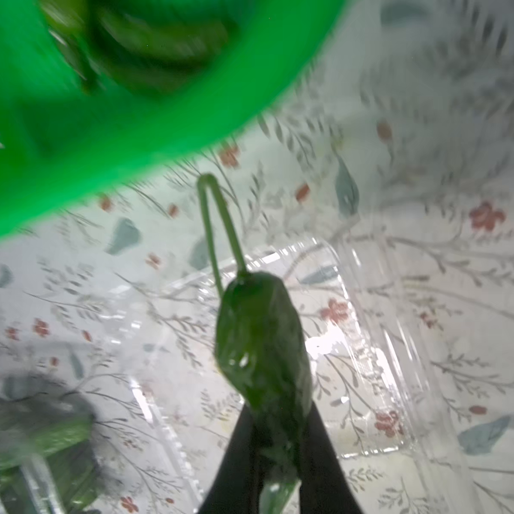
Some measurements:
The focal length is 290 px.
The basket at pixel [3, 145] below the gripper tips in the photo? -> No.
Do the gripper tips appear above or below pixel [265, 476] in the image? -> The gripper tips appear above pixel [265, 476] in the image.
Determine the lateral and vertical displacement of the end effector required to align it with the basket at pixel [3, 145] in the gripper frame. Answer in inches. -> It's 7.2 inches to the left and 2.4 inches up in the gripper's frame.
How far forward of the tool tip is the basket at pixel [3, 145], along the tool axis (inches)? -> Roughly 5.2 inches ahead of the tips.
